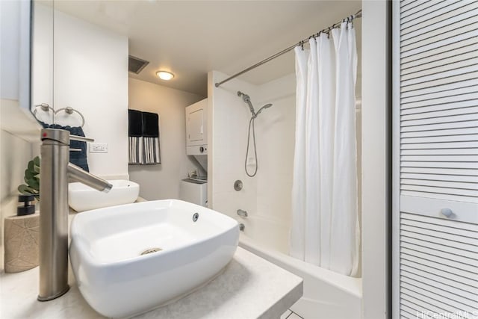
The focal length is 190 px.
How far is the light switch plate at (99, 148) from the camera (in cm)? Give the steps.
Endpoints: (89, 147), (107, 148)
Real span ~ 14.6 cm
Span in pixels = sqrt((107 - 89)**2 + (148 - 147)**2) = 18 px
Depth = focal length * real span / span in pixels = 190 * 14.6 / 18 = 154.1 cm
